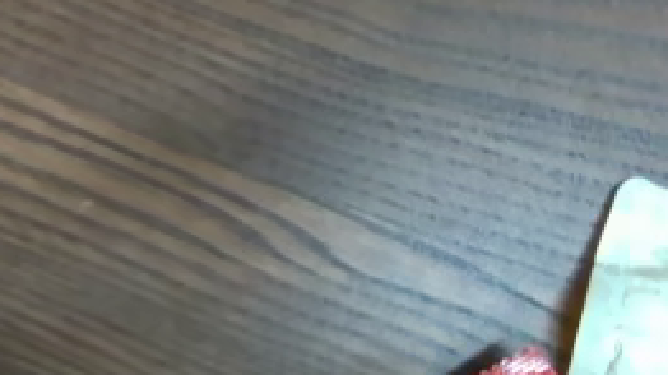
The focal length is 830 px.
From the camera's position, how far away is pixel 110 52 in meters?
0.226

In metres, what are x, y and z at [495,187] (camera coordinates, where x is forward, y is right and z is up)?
(0.229, 0.043, 0.000)

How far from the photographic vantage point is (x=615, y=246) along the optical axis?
0.226 meters

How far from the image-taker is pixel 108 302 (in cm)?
21.7

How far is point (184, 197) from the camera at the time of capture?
0.729ft

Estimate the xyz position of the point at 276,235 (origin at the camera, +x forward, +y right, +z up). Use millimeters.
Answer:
(223, -16, -13)

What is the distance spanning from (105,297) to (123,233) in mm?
18

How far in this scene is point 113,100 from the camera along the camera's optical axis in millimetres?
224

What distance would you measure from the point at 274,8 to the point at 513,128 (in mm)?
73

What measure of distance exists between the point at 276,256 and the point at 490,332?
0.198 feet

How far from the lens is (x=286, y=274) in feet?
0.727

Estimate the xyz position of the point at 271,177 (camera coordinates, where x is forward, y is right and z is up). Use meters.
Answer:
(0.225, -0.017, 0.003)

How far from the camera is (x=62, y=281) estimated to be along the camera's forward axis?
0.710 feet

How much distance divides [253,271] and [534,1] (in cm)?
10.6

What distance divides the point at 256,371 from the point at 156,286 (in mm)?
35

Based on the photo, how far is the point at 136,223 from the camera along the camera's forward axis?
220 mm

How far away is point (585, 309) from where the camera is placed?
218 millimetres

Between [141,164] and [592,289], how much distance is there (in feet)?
0.404
